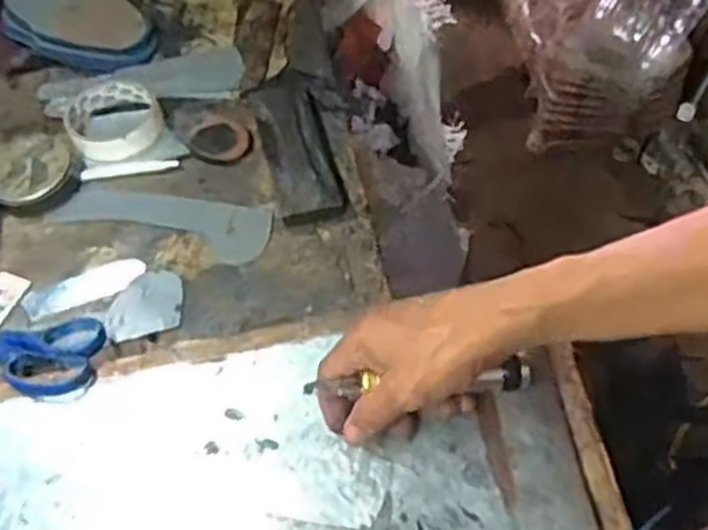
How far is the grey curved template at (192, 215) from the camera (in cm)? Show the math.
Opposite edges: (49, 214), (269, 241)
True span ≈ 18.9 cm
Span in the image = √((269 - 49)² + (241 - 214)²) = 222 px
Focal length ≈ 790 px
Distance from the camera = focal length · true span / span in the image = 790 · 18.9 / 222 = 67.3 cm
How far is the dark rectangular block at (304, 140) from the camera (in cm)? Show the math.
Opposite edges: (275, 78), (320, 221)
True span ≈ 13.4 cm
Span in the image = √((320 - 275)² + (221 - 78)²) = 150 px
Distance from the camera = focal length · true span / span in the image = 790 · 13.4 / 150 = 70.6 cm
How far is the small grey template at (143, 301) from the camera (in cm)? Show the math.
Opposite edges: (104, 315), (182, 315)
True span ≈ 6.2 cm
Span in the image = 182 - 104 = 78 px
Distance from the camera = focal length · true span / span in the image = 790 · 6.2 / 78 = 62.8 cm
